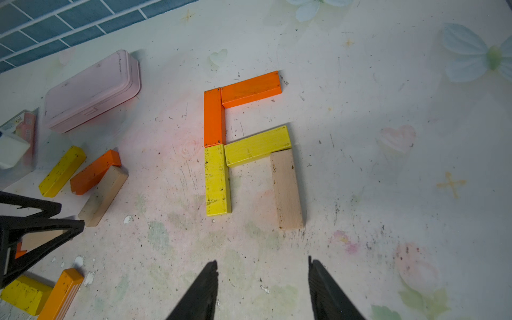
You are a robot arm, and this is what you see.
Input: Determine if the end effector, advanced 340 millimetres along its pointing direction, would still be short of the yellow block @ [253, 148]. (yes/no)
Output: no
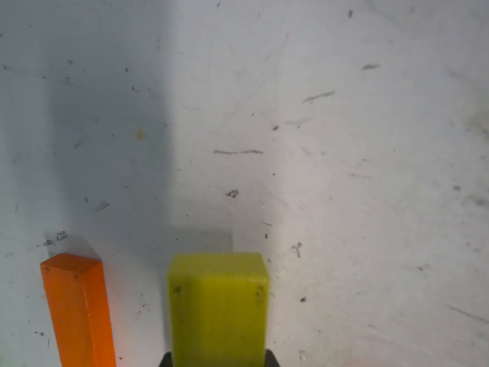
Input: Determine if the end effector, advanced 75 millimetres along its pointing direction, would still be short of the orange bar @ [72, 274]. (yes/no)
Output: no
